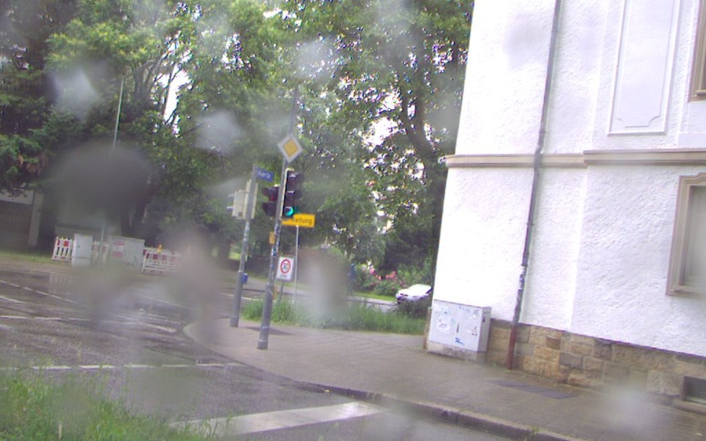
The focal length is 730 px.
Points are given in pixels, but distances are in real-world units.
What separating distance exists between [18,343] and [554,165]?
379 inches

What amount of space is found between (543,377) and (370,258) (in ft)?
165

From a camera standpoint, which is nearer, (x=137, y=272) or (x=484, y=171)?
(x=484, y=171)

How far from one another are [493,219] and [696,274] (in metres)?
3.66

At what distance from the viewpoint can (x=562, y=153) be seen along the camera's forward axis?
13834mm

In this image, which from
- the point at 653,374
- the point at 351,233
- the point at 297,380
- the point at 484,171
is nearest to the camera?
the point at 297,380

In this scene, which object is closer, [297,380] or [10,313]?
[297,380]

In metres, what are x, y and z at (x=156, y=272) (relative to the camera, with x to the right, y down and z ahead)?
(-9.29, 2.33, 33.49)

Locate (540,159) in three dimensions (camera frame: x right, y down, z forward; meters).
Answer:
(3.40, -1.07, 13.92)

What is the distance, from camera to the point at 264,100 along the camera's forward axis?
3650cm

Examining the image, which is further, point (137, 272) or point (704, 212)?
point (137, 272)

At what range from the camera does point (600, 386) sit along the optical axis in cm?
1240

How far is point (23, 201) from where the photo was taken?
147ft

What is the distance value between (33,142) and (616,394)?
89.5 ft

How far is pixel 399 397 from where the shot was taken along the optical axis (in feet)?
30.9

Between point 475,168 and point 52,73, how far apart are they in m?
24.1

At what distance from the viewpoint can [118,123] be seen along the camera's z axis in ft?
105

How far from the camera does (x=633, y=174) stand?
41.5ft

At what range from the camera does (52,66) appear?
31367 millimetres

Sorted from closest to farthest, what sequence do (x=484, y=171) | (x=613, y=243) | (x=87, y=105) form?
1. (x=613, y=243)
2. (x=484, y=171)
3. (x=87, y=105)

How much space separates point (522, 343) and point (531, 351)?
0.23 metres

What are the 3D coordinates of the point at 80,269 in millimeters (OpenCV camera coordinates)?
(-11776, 2041, 30392)

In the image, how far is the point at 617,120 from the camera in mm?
12939
